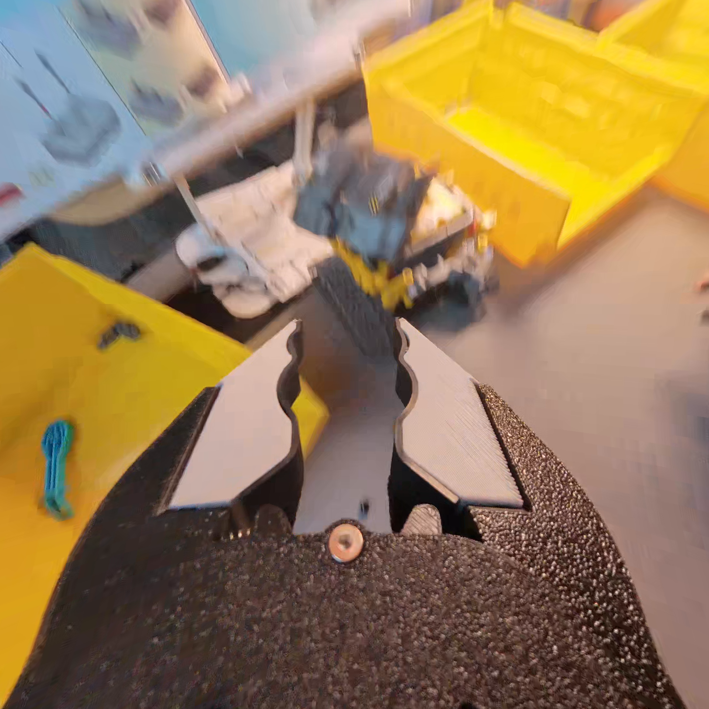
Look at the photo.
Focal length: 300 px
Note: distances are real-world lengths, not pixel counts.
The straight-line distance between pixel [362, 436] and pixel [629, 428] is 24.2 centimetres.
The distance from the camera to pixel [690, 154] exceeds that to pixel [617, 530] by 8.8 centimetres.
The distance between the camera and pixel [362, 436] comes out to 28.2 centimetres.
Pixel [629, 428] appears at a camera distance of 26.9 centimetres.
Seen from the camera, of pixel [608, 443] and pixel [540, 468] the further one is pixel [608, 443].
